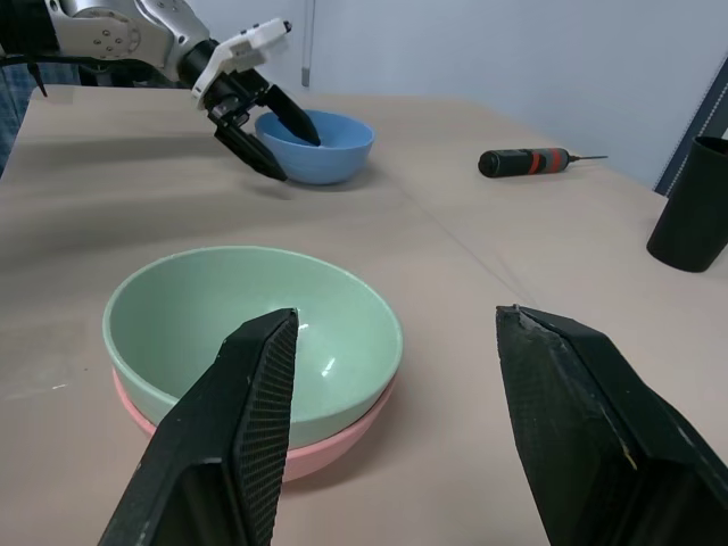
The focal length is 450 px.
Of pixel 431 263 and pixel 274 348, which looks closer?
pixel 274 348

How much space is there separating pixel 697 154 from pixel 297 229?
378 millimetres

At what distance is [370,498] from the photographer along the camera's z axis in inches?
8.38

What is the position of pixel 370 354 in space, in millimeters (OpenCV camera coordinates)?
(7, 45, 249)

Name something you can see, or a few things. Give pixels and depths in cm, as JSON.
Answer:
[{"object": "pink bowl", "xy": [324, 452], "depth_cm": 17.9}]

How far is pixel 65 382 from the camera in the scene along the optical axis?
24.5 centimetres

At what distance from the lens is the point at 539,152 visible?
591mm

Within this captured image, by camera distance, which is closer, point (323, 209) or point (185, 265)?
point (185, 265)

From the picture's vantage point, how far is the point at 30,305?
288 mm

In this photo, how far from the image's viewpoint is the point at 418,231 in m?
0.443

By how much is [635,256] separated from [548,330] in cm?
47.3

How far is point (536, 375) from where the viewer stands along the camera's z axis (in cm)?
7.9

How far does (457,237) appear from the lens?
44.5 cm

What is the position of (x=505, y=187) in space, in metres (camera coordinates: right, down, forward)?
(0.190, -0.110, 0.579)

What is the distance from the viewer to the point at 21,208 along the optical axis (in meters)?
0.375

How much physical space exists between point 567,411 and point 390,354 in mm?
155

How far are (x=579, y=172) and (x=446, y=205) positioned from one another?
301 mm

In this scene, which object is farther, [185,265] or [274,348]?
[185,265]
